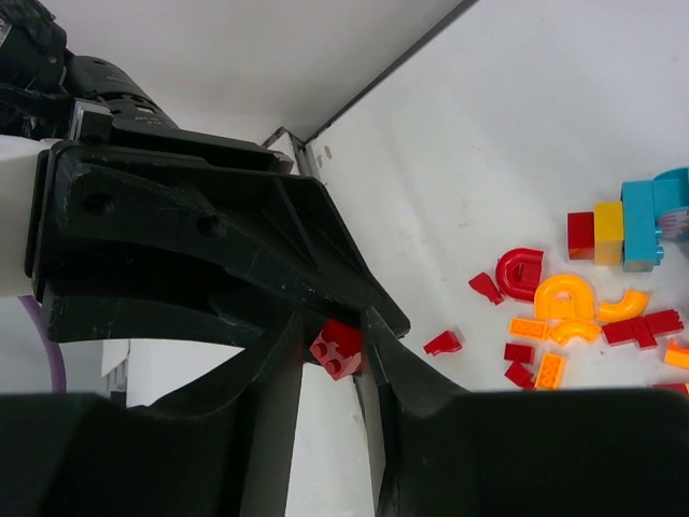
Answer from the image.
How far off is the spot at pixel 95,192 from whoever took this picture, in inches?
4.8 inches
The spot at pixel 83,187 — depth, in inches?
4.7 inches
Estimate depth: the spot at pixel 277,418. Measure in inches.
3.8 inches
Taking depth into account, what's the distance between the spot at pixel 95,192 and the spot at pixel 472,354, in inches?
14.7 inches
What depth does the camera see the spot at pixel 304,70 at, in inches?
26.3 inches
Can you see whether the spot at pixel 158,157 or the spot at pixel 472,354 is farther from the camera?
the spot at pixel 472,354
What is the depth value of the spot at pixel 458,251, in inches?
18.2 inches
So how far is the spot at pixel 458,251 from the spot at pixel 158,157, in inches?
14.6 inches
